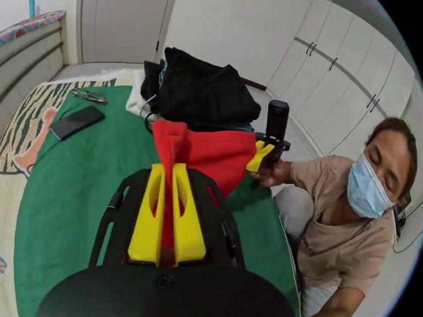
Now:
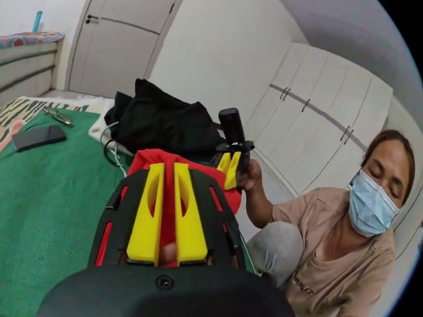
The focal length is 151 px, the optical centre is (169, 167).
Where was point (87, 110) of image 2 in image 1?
[116, 83]
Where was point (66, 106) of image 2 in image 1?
[93, 83]
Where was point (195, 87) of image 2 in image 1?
[218, 42]
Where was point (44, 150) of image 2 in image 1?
[86, 134]
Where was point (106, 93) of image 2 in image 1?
[126, 58]
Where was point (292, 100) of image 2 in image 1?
[319, 56]
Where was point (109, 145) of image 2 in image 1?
[150, 118]
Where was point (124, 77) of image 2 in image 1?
[141, 39]
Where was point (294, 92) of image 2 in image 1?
[320, 49]
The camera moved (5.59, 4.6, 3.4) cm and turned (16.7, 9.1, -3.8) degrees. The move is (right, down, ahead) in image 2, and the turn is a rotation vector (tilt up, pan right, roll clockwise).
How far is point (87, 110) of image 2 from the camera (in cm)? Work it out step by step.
Match in image 1: (116, 83)
Lens distortion: too large to triangulate
Depth by eye ≈ 58.5 cm
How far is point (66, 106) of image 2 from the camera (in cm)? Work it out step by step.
Match in image 1: (93, 83)
Lens distortion: too large to triangulate
Depth by eye ≈ 56.0 cm
